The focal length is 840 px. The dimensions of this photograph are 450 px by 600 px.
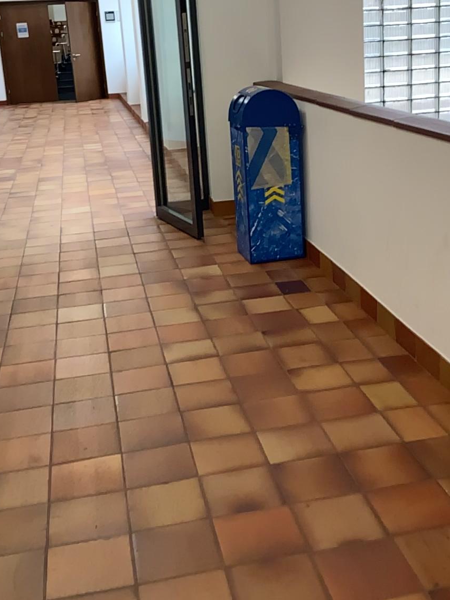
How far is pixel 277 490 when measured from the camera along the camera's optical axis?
2792 mm

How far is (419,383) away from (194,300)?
1526mm

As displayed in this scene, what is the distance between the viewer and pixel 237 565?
8.03 feet

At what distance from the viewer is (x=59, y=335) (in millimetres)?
4246

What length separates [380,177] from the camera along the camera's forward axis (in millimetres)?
3980

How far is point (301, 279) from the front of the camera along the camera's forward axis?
4.85 m

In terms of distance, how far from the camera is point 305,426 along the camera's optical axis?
10.5ft

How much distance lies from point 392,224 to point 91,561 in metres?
2.12

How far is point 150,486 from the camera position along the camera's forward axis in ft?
9.44

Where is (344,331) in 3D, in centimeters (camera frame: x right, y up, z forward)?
(58, -15, 407)

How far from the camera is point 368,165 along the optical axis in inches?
162

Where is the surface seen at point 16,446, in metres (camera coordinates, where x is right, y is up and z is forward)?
(-0.77, -0.54, 3.21)

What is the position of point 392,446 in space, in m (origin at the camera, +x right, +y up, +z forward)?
(0.59, -0.52, 3.00)

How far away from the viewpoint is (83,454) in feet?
10.2
